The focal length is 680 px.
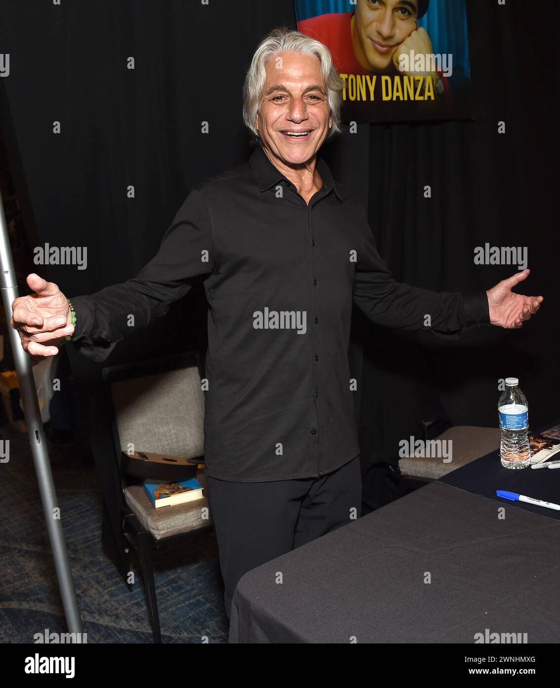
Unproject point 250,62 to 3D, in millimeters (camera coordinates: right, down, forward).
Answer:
(-106, -1003, 2428)

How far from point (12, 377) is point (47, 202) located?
7.85 feet

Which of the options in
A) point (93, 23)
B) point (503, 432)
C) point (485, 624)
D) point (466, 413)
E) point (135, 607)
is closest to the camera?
point (485, 624)

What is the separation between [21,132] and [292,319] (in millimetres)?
1028

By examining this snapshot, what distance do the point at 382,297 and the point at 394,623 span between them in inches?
44.1

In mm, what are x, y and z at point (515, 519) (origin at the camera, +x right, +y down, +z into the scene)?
(493, 367, 1425)

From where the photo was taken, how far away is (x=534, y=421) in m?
3.05

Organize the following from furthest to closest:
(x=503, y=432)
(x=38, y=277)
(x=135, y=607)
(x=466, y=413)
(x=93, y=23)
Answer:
1. (x=466, y=413)
2. (x=135, y=607)
3. (x=93, y=23)
4. (x=503, y=432)
5. (x=38, y=277)

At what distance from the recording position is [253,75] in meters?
1.83

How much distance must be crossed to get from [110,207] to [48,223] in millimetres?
247

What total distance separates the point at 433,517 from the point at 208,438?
2.07 ft

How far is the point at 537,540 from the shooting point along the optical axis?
1343 millimetres

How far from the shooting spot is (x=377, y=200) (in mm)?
2838

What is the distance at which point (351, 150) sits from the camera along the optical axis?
8.73 ft

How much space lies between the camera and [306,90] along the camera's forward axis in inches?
69.7

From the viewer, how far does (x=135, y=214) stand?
7.77 feet

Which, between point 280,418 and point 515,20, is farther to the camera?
point 515,20

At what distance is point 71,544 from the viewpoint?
10.3 ft

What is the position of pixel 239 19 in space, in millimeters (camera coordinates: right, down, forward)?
(-142, -1140, 2395)

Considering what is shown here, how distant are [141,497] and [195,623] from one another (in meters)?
0.50

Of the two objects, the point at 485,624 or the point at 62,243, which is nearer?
the point at 485,624

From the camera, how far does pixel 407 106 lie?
2.73 metres

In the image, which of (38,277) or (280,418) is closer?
(38,277)
